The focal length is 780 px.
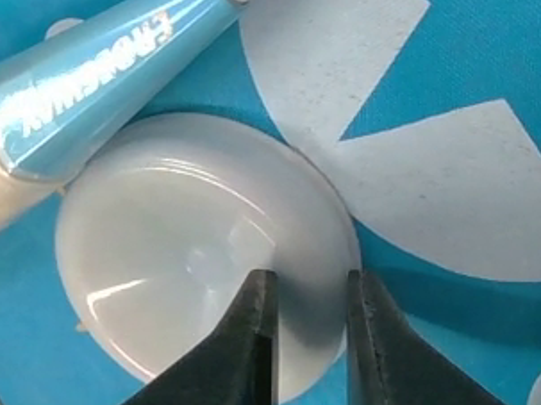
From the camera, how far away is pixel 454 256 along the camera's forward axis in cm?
14.1

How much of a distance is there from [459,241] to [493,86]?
0.099 feet

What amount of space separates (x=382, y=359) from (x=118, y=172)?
6.9 centimetres

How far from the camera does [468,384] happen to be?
8.8 cm

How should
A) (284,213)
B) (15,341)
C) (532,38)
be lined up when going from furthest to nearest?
(15,341) > (284,213) > (532,38)

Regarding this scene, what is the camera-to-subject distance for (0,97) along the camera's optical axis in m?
0.129

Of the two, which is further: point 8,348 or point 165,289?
point 8,348

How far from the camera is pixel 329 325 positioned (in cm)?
14.7

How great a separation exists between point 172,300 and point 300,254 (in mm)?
31

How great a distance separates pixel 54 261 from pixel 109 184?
0.038 meters

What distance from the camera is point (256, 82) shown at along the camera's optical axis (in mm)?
138

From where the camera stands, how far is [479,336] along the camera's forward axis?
147 millimetres

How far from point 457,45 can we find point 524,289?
0.154ft

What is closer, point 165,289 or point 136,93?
point 136,93

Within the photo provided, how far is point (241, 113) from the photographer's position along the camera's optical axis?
0.467 ft

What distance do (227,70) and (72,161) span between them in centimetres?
3.1

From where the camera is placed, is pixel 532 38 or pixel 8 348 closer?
pixel 532 38

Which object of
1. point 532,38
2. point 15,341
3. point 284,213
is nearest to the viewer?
point 532,38

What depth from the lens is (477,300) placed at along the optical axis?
5.63 inches

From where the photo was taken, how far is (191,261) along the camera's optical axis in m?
0.151

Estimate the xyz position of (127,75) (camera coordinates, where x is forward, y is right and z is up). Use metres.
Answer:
(0.123, -0.022, 0.020)

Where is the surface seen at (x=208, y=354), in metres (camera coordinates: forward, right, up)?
(0.100, -0.008, -0.019)

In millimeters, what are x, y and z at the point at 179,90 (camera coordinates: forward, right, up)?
(144, -16, 21)
